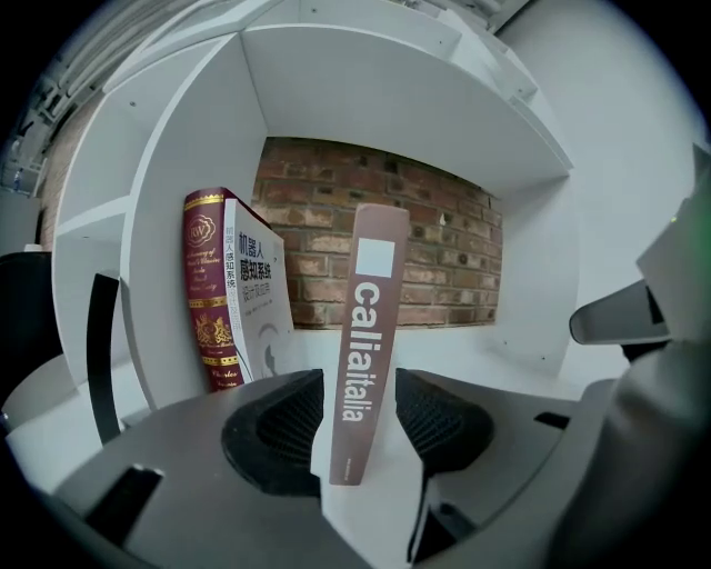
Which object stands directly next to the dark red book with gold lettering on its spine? A white book with Chinese characters on its cover stands directly next to the dark red book.
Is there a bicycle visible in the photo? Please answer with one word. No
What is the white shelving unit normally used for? A shelving unit is normally used for storing and displaying items such as books.
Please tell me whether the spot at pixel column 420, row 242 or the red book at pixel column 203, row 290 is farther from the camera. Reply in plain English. Of the spot at pixel column 420, row 242 and the red book at pixel column 203, row 290, the more distant from the viewpoint is the spot at pixel column 420, row 242.
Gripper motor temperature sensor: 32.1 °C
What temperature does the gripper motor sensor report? The gripper motor sensor reports a temperature of 32.1 °C.
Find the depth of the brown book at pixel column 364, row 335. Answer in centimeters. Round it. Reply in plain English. The distance between the lens and the brown book at pixel column 364, row 335 is 9 cm.
